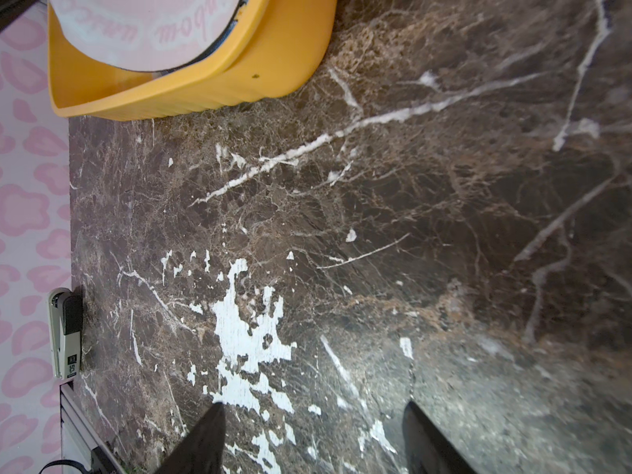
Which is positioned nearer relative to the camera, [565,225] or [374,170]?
[565,225]

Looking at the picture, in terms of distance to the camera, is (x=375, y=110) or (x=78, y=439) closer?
(x=375, y=110)

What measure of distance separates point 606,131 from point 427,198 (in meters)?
0.07

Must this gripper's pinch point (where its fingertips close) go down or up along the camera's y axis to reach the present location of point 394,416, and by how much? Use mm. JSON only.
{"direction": "down", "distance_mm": 48}

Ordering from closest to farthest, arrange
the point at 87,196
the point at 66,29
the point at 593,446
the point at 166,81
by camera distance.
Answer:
the point at 593,446, the point at 166,81, the point at 66,29, the point at 87,196

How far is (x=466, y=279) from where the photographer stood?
13.6 centimetres

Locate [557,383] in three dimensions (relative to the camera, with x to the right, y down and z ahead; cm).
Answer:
(10.5, 5.9, 11.7)

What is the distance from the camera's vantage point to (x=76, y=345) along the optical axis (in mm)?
467

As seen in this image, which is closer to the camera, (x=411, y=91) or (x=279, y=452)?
(x=411, y=91)

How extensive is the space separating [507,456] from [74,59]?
49.9cm

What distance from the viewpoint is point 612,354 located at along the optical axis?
10.8cm

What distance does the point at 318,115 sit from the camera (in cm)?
18.2

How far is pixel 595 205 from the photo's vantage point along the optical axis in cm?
11.0

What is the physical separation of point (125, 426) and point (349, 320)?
416mm

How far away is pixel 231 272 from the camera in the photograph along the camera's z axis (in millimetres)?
237

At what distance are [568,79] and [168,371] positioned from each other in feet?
1.30

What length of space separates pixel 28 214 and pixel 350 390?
682 mm

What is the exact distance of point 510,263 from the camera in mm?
126

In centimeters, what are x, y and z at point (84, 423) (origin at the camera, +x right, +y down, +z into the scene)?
(-43.3, 32.5, 48.5)

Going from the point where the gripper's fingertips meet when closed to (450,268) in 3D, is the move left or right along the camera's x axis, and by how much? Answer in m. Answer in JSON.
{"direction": "right", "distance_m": 0.067}

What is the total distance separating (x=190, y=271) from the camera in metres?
0.27

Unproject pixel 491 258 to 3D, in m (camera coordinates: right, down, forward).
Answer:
(0.084, 0.010, 0.130)

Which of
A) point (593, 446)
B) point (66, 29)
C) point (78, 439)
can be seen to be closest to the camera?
point (593, 446)

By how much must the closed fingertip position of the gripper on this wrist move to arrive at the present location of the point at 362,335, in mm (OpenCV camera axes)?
(26, 7, 74)

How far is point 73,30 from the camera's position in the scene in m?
0.19

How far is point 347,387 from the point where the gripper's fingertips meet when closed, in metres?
0.09
